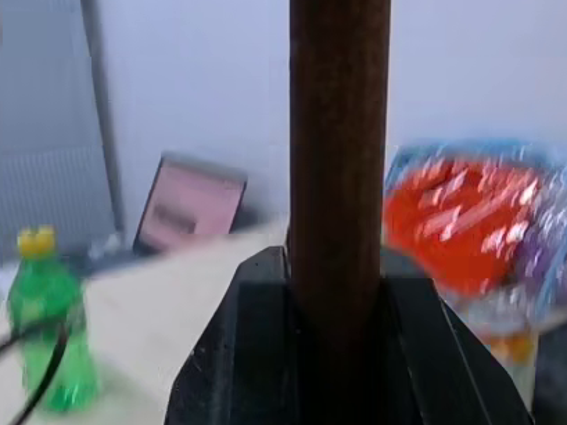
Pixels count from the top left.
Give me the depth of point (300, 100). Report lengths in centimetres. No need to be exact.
7 centimetres.
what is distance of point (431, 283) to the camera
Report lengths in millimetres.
77 millimetres.
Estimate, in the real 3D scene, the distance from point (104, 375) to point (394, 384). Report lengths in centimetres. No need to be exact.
52 centimetres.
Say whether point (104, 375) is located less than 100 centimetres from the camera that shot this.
Yep.
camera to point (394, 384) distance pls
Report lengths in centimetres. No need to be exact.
7 centimetres.
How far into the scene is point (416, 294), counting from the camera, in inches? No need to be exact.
3 inches.
